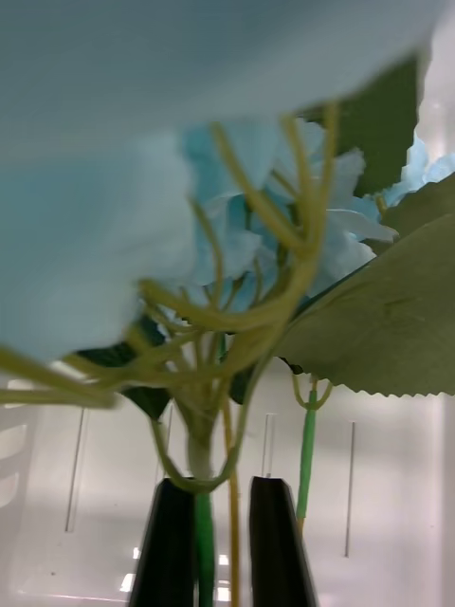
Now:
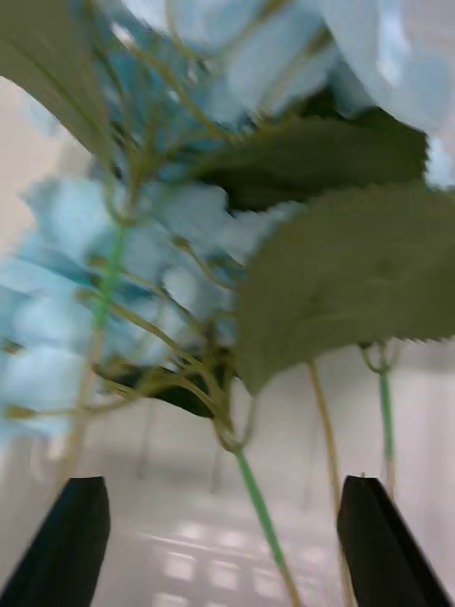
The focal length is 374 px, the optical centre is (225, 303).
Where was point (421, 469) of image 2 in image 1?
[391, 492]
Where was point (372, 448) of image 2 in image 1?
[335, 473]
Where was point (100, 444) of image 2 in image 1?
[19, 496]
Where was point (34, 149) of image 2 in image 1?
out of view
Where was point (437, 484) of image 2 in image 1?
[410, 506]
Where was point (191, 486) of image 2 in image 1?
[130, 535]
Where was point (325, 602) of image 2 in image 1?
out of view
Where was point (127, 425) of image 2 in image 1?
[50, 471]
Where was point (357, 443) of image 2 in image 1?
[318, 469]
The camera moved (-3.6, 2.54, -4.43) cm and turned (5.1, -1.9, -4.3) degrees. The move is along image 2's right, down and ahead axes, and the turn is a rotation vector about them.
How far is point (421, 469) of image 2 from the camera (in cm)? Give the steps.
Match in image 1: (391, 492)
Lens distortion: small
With the camera's turn undone = (391, 492) rotated by (-5.1, 1.9, 4.3) degrees = (398, 553)
Parallax in y = 553 - 469 = 84 px
Pixels from centre = 553 - 303 = 250 px
Depth = (focal length * move down - pixels from centre * move ahead) / parallax = (374 * 2.54 - 250 * (-4.43)) / 84 = (949.96 - (-1107.5)) / 84 = 2057.46 / 84 = 24.5 cm
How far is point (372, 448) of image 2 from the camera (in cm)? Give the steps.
Match in image 1: (335, 473)
Lens distortion: small
With the camera's turn undone = (335, 473) rotated by (-5.1, 1.9, 4.3) degrees = (339, 526)
Parallax in y = 526 - 448 = 78 px
Pixels from centre = 526 - 303 = 223 px
Depth = (focal length * move down - pixels from centre * move ahead) / parallax = (374 * 2.54 - 223 * (-4.43)) / 78 = (949.96 - (-987.89)) / 78 = 1937.85 / 78 = 24.8 cm
